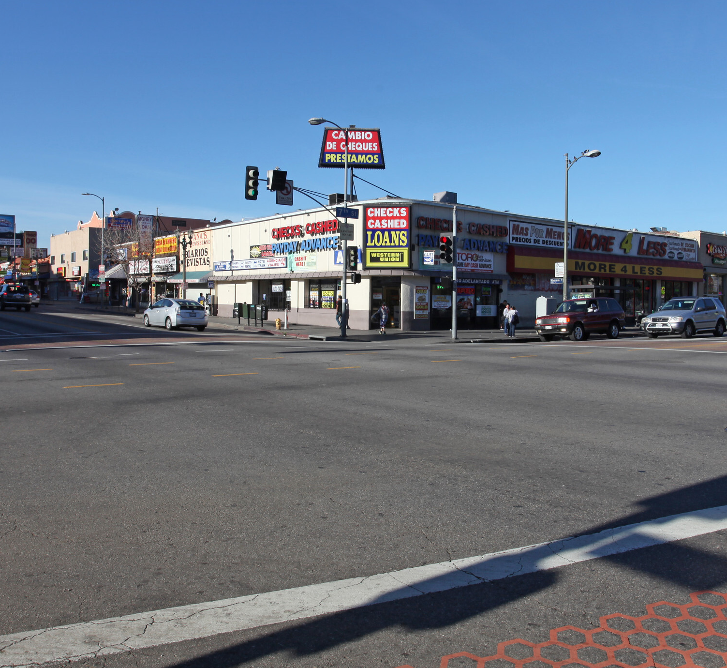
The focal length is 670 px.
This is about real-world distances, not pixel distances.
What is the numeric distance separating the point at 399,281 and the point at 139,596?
33.3 meters

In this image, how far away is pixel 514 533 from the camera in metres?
4.82

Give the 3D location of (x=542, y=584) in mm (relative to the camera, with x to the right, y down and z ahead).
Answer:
(1070, 1484, 3969)

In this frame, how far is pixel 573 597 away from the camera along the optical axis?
379cm

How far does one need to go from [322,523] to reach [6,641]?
2192mm

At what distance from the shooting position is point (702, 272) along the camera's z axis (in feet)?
174

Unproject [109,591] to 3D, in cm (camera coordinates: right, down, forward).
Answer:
(-149, 150, 405)

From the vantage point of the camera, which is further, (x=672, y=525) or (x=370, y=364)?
(x=370, y=364)

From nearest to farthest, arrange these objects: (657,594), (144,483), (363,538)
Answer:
(657,594)
(363,538)
(144,483)

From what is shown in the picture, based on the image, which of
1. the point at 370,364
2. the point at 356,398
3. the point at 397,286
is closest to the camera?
the point at 356,398

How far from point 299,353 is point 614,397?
11.0 metres

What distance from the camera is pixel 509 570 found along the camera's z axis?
13.7 ft

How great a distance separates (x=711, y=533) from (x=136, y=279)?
210ft

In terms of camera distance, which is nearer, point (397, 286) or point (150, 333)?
point (150, 333)

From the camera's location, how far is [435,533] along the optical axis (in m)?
4.87

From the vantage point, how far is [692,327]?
29.3 meters

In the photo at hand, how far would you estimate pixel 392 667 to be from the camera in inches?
124

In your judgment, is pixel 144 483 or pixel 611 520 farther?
pixel 144 483

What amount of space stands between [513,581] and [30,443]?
6218mm

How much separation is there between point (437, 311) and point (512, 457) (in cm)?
3045

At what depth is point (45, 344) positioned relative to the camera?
871 inches

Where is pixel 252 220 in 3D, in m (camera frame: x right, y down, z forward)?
(-7.93, -8.17, 47.88)

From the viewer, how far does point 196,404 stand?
10508 millimetres
